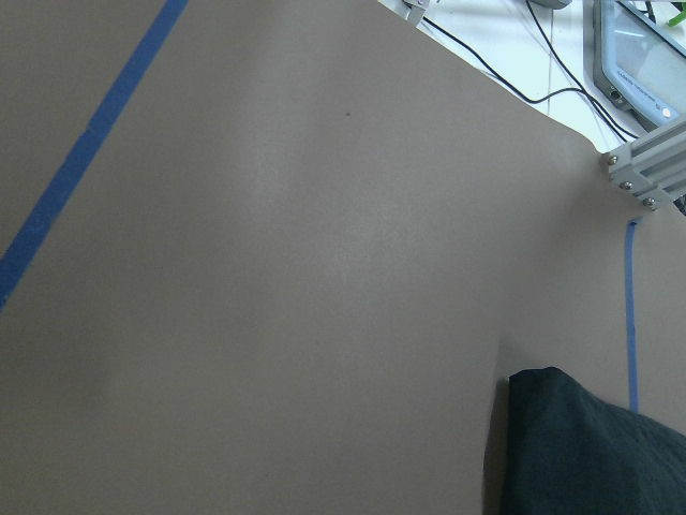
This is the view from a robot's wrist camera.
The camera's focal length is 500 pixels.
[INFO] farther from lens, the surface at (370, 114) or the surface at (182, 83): The surface at (370, 114).
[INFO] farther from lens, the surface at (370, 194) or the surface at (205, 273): The surface at (370, 194).
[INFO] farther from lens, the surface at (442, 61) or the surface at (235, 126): The surface at (442, 61).
